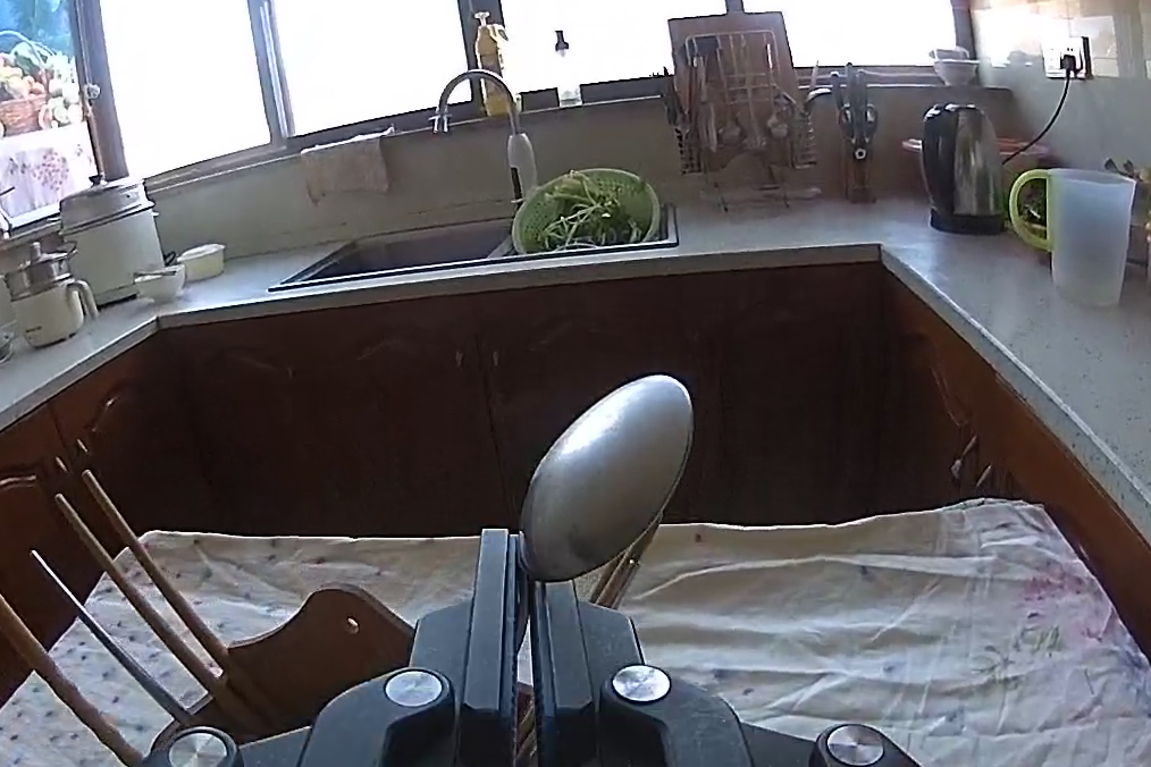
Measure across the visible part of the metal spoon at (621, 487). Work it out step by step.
True size ≈ 2.0 cm
Edge pixels: (549, 450), (664, 509)
Size in pixels = √((664 − 549)² + (509 − 450)²) = 129 px
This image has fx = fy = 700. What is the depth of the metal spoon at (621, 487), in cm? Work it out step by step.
Distance from the camera = focal length × true size / size in pixels = 700 × 2.0 / 129 = 10.9 cm
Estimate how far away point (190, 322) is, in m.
1.347
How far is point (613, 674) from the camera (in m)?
0.081
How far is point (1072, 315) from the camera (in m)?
0.626
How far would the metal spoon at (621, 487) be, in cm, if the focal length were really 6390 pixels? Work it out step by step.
Distance from the camera = focal length × true size / size in pixels = 6390 × 2.0 / 129 = 99.1 cm
